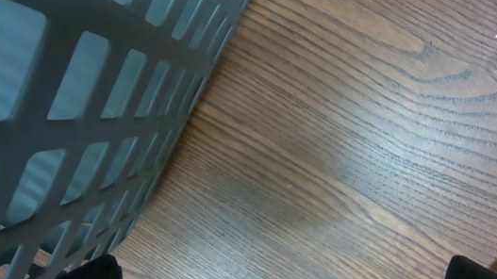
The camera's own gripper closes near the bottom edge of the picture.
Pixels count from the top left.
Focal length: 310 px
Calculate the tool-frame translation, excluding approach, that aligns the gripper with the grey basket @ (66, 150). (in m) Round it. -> left: 0.07 / up: 0.03
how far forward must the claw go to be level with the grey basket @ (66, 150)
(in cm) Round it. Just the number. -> 2
